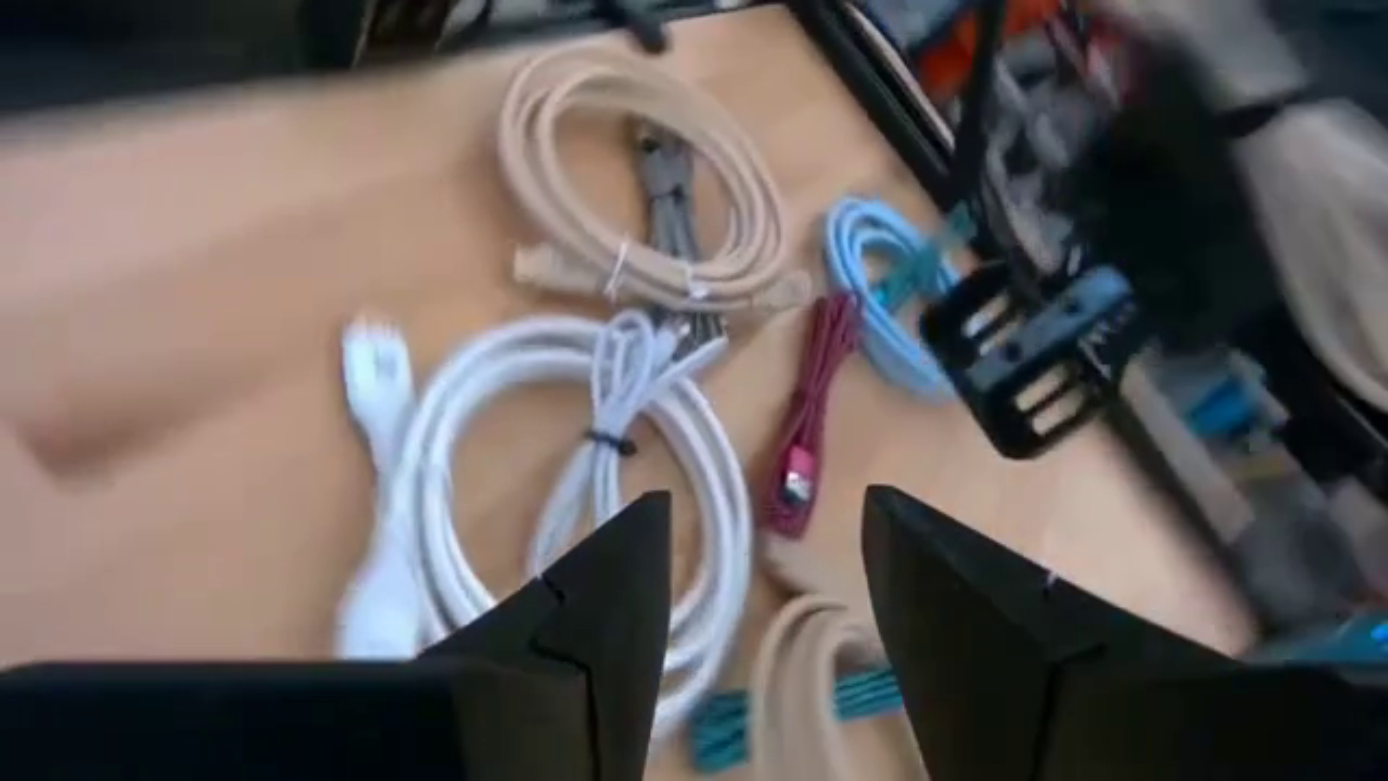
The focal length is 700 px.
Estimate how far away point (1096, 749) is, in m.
0.05
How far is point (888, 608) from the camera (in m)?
0.09
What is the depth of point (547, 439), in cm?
25.3
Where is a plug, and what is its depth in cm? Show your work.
Pixel: (378, 378)
Endpoints: (347, 402), (413, 393)
Apparent size = √((413 - 347)² + (402 - 393)²) = 67 px
Physical size ≈ 1.9 cm
Depth = focal length × physical size / apparent size = 700 × 1.9 / 67 = 19.9 cm
